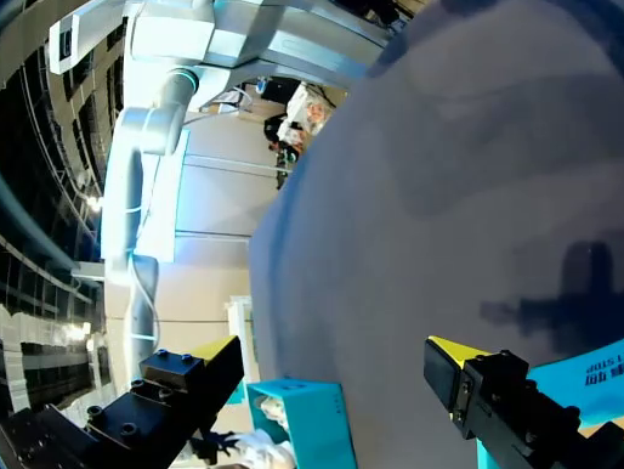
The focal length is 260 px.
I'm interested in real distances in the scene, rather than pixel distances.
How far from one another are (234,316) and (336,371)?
1.53 metres

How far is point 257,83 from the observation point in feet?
8.18

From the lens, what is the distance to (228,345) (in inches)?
3.65

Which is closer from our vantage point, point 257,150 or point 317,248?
point 317,248

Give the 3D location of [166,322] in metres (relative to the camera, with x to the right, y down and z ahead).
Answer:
(-1.319, 0.766, 1.945)

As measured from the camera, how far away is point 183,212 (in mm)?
2271

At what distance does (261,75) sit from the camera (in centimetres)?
81.1

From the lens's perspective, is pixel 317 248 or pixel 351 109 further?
pixel 317 248

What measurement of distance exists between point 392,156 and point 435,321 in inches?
11.18

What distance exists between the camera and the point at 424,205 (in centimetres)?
35.6

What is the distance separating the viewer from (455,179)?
0.31 meters

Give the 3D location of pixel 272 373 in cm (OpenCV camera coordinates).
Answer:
(-16.2, 53.3, 88.1)

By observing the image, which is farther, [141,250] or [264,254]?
[141,250]

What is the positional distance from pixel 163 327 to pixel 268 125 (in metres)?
2.39

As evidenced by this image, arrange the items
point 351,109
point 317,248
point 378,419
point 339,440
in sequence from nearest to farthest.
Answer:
point 378,419, point 339,440, point 351,109, point 317,248

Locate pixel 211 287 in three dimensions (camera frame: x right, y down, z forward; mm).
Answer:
(-937, 480, 2227)

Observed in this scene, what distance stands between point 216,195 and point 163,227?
0.84m

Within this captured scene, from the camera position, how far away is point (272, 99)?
2.57m

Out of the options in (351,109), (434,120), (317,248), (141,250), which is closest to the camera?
(434,120)

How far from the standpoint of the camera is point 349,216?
529 mm

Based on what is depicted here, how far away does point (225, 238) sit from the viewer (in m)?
2.33

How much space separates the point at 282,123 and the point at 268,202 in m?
0.92

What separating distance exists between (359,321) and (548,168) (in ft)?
1.34
